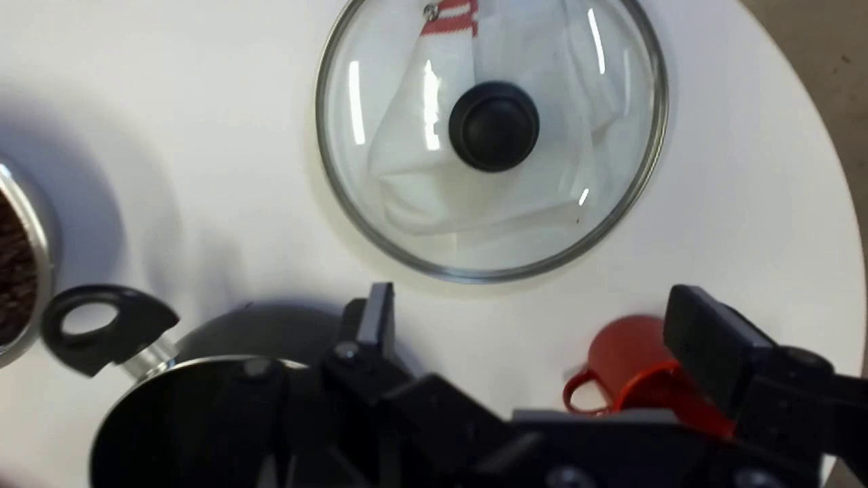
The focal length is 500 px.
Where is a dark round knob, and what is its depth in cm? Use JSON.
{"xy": [496, 116], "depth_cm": 33.4}
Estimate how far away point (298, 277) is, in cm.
41.7
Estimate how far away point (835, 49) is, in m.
0.966
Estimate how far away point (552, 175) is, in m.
0.371
